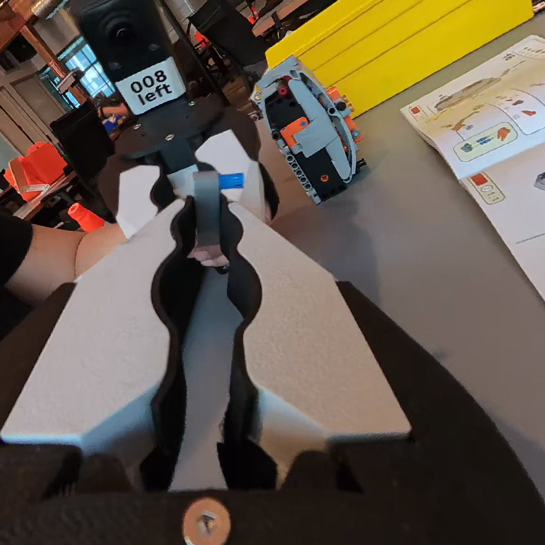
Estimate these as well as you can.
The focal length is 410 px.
[request] Tell me how far into the scene the surface at 188,205 sits, measured from the camera. Use inches. Return JSON.
[reply] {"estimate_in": 4.8}
[request] Is the surface at 261,41 located more distant from the camera compared to the surface at 56,201? Return JSON.
[reply] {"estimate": false}
[request] Straight-line distance, the surface at 81,457 to the surface at 261,41, in inches? Return JSON.
[reply] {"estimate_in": 90.4}
